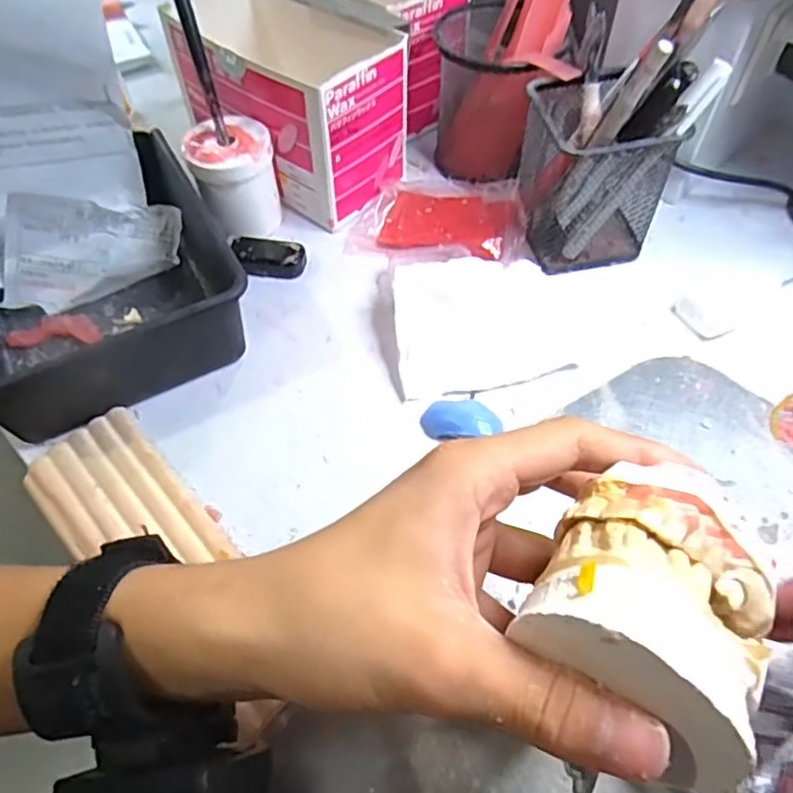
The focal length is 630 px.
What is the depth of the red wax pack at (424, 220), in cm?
44.0
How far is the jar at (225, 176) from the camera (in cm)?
42.7
